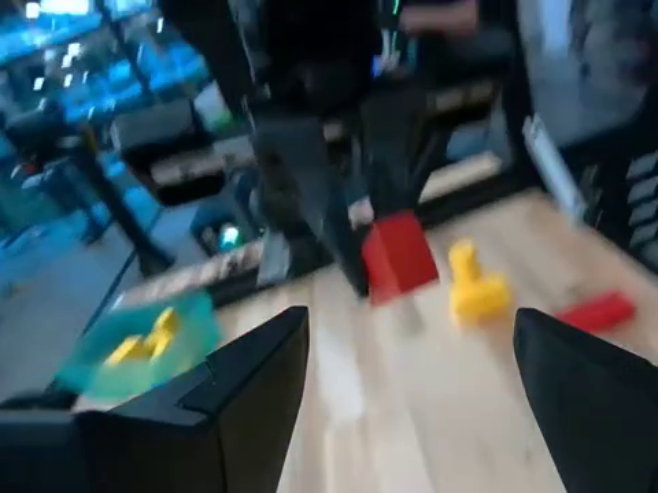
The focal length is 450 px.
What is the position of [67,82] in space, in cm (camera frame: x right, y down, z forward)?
(-221.7, -140.0, 402.0)

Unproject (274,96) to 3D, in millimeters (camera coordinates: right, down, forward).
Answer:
(-23, -66, 200)

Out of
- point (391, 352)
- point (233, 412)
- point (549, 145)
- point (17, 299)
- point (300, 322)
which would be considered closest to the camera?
point (233, 412)

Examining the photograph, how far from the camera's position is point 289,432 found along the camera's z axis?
9.1 cm

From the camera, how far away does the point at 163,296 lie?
83.2cm

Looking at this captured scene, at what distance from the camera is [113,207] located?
2.974 metres

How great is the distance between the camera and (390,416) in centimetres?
41.2

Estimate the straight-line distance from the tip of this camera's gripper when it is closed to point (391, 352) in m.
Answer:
0.392

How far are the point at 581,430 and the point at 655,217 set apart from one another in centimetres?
76.3

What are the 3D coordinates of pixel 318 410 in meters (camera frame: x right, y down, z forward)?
(-0.010, 0.168, 0.455)

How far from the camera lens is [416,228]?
14.6 centimetres

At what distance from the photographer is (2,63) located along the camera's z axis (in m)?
3.947

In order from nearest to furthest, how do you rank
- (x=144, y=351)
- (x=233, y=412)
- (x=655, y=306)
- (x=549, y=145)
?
1. (x=233, y=412)
2. (x=655, y=306)
3. (x=549, y=145)
4. (x=144, y=351)

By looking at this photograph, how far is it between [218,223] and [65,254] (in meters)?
2.880

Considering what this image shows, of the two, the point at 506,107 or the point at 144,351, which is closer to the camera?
the point at 506,107

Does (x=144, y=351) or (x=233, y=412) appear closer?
(x=233, y=412)

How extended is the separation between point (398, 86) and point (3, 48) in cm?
486.3

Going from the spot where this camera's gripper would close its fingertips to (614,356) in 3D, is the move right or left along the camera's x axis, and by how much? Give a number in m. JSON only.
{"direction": "right", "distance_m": 0.029}

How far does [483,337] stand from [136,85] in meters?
4.335

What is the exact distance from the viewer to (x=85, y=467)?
0.124ft

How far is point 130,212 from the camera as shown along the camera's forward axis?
3036 millimetres

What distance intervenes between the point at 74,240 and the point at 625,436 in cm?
490.1

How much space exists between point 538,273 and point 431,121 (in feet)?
1.126

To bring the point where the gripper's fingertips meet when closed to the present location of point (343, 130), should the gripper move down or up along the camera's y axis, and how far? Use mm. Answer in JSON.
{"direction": "up", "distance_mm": 75}

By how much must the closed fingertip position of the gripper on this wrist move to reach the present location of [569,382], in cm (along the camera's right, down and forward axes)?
(2.3, 0.5, -3.1)

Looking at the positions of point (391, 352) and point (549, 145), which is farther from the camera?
point (549, 145)

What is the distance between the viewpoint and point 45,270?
13.708ft
